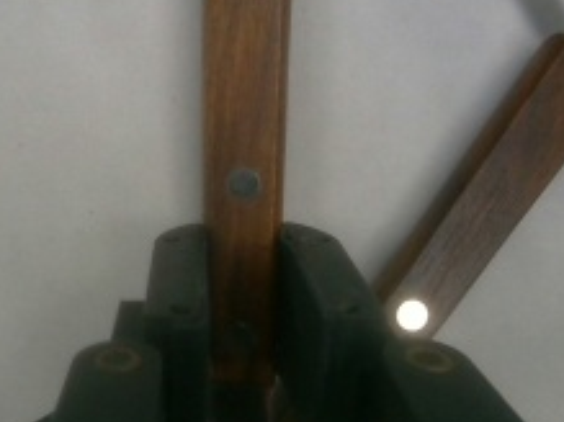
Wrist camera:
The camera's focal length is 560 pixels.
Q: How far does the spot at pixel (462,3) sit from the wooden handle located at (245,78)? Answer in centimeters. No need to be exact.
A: That's roughly 6cm.
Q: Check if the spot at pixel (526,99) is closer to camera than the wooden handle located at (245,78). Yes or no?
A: no
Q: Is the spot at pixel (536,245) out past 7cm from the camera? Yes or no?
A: yes
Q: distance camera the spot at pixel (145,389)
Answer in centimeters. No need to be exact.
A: About 6cm.
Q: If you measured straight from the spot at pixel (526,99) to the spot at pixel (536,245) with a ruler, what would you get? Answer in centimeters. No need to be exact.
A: About 3cm, straight-line.
